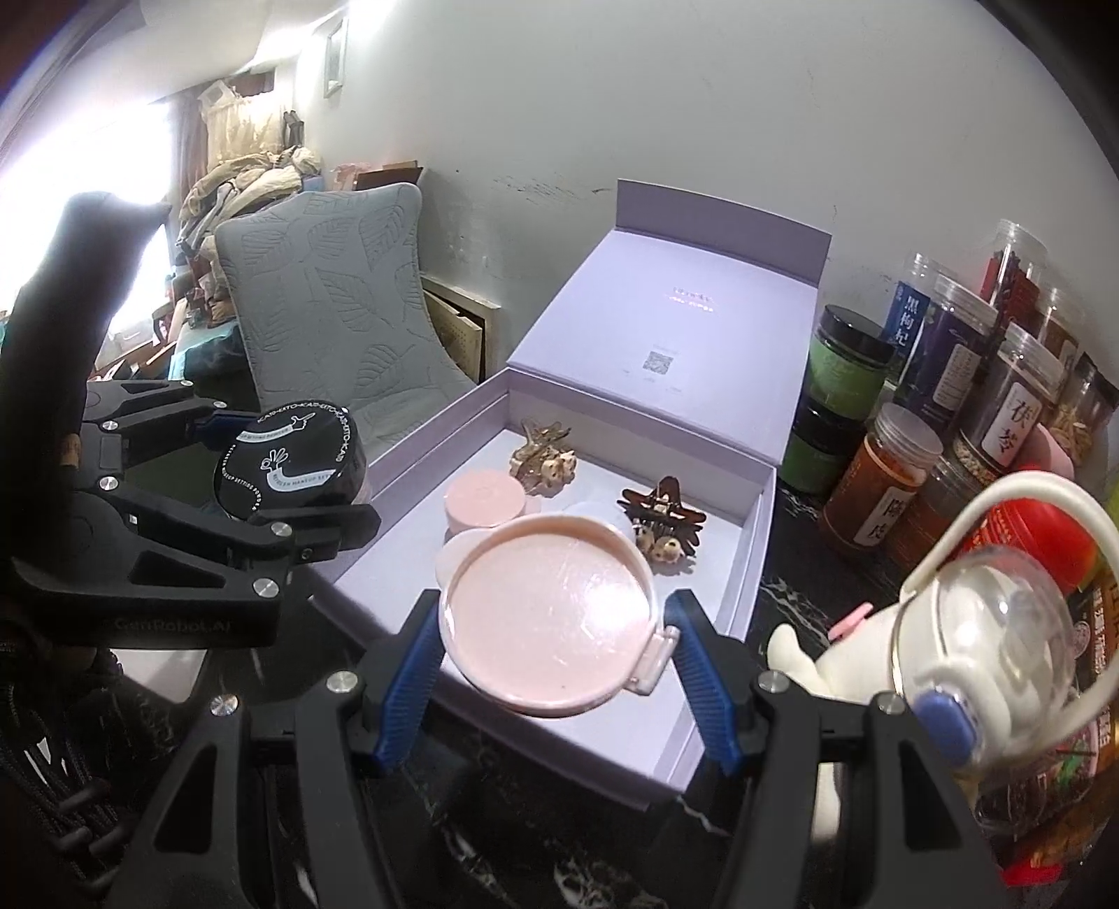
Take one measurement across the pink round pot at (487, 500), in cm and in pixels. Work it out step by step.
Physical size ≈ 5.0 cm
Edge pixels: (444, 507), (524, 488)
Size in the image = √((524 − 444)² + (507 − 488)²) = 82 px
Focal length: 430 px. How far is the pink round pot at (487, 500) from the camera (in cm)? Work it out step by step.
Depth = focal length × physical size ÷ size in the image = 430 × 5.0 ÷ 82 = 26.2 cm
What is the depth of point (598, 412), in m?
0.320
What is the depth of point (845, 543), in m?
0.281
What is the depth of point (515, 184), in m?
0.642
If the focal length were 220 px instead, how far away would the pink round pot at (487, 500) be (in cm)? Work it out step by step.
Depth = focal length × physical size ÷ size in the image = 220 × 5.0 ÷ 82 = 13.4 cm
